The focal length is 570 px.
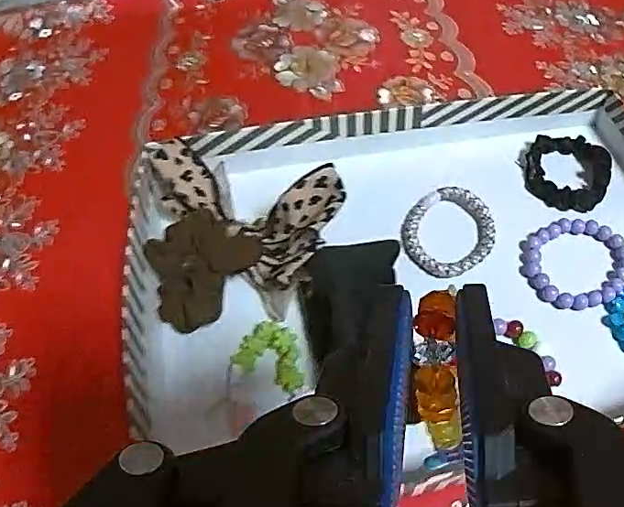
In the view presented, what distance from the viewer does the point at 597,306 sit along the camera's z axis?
291mm

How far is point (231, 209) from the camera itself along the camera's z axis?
0.34 metres

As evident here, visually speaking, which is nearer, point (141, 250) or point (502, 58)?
point (141, 250)

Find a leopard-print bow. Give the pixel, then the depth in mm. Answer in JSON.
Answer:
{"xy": [302, 208], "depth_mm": 298}

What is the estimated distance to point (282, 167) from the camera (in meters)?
0.37

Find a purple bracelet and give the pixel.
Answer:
(574, 262)

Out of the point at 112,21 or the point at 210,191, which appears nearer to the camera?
the point at 210,191

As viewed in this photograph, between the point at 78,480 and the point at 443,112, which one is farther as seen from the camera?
the point at 443,112

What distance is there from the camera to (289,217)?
0.30m

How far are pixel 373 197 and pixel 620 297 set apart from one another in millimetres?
164

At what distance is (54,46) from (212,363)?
0.38 m

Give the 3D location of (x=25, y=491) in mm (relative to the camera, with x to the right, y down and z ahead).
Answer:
(-157, 130, 254)

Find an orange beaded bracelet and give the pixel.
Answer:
[436,376]

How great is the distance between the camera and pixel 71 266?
0.34 m

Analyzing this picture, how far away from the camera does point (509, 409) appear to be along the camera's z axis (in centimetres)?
8.2

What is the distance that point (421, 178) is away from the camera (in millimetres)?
359

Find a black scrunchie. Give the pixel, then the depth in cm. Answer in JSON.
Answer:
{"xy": [566, 170], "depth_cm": 35.5}

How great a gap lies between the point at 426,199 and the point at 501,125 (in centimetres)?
8.6

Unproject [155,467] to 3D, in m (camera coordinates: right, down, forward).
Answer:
(-0.025, 0.033, 0.079)

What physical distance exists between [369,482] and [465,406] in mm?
22

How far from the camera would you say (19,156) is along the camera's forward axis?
15.84 inches
